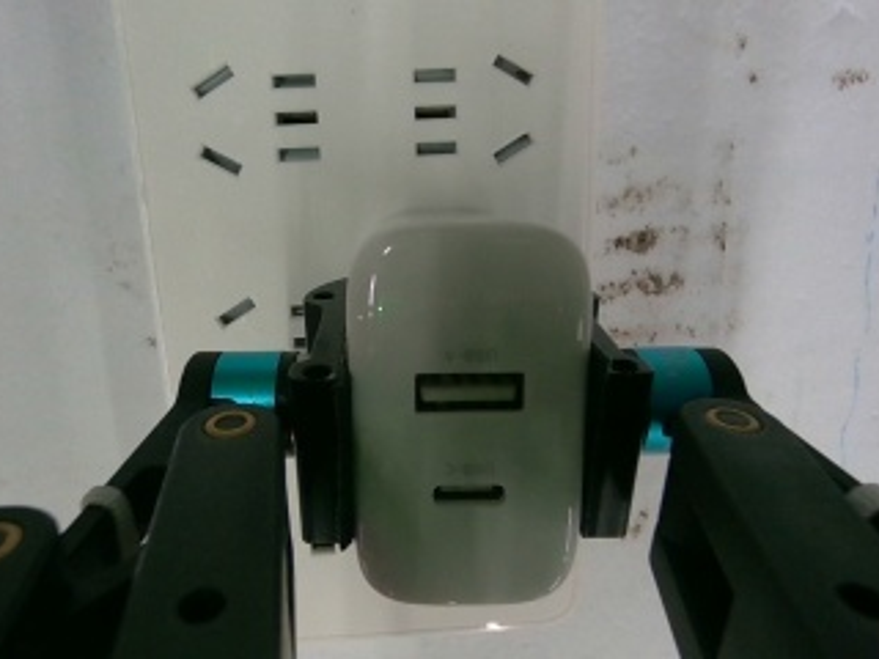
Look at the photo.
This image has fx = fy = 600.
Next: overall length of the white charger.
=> ~5.7 centimeters.
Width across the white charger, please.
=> ~3.3 centimeters.
